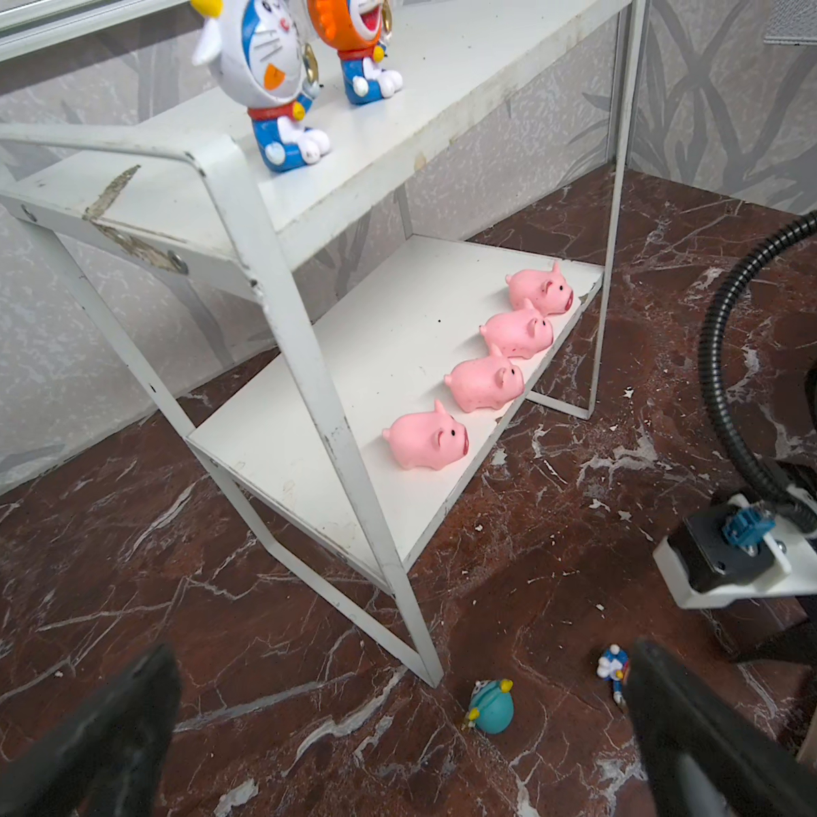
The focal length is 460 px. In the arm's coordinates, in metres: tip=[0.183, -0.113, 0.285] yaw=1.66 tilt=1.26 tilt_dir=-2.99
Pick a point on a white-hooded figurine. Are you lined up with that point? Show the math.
White-hooded figurine: at (252, 46)
Spot straight below the gripper: below the picture
Error right in the picture ≈ -0.024 m
Error up in the picture ≈ 0.125 m
Picture right, in the arm's axes = (cos(yaw), sin(yaw)) = (cos(1.66), sin(1.66)) = (-0.089, 0.996)
Picture up, in the arm's axes = (-sin(yaw), cos(yaw)) = (-0.996, -0.089)
Move = error right * picture right + error up * picture up = -0.024 * (-0.089, 0.996) + 0.125 * (-0.996, -0.089) = (-0.122, -0.035) m
New position = tip + move = (0.183, -0.113) + (-0.122, -0.035) = (0.061, -0.148) m
Length of the move = sqrt((-0.122)^2 + (-0.035)^2) = 0.127 m
Lined up (within 0.02 m)? 0.127 >= 0.02, so no
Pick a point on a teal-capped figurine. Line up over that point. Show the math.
Teal-capped figurine: at (493, 702)
Spot straight below the gripper: below the picture
Error right in the picture ≈ 0.016 m
Error up in the picture ≈ 0.054 m
Picture right, in the arm's axes = (cos(yaw), sin(yaw)) = (cos(1.66), sin(1.66)) = (-0.089, 0.996)
Picture up, in the arm's axes = (-sin(yaw), cos(yaw)) = (-0.996, -0.089)
Move = error right * picture right + error up * picture up = 0.016 * (-0.089, 0.996) + 0.054 * (-0.996, -0.089) = (-0.055, 0.011) m
New position = tip + move = (0.183, -0.113) + (-0.055, 0.011) = (0.128, -0.102) m
Length of the move = sqrt((-0.055)^2 + 0.011^2) = 0.056 m
Lined up already (within 0.02 m)? 0.056 >= 0.02, so no
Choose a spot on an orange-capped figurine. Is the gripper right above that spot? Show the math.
Orange-capped figurine: at (361, 46)
Spot straight below the gripper: below the picture
Error right in the picture ≈ 0.001 m
Error up in the picture ≈ 0.181 m
Picture right, in the arm's axes = (cos(yaw), sin(yaw)) = (cos(1.66), sin(1.66)) = (-0.089, 0.996)
Picture up, in the arm's axes = (-sin(yaw), cos(yaw)) = (-0.996, -0.089)
Move = error right * picture right + error up * picture up = 0.001 * (-0.089, 0.996) + 0.181 * (-0.996, -0.089) = (-0.180, -0.015) m
New position = tip + move = (0.183, -0.113) + (-0.180, -0.015) = (0.003, -0.128) m
Length of the move = sqrt((-0.180)^2 + (-0.015)^2) = 0.181 m
Lined up (within 0.02 m)? 0.181 >= 0.02, so no
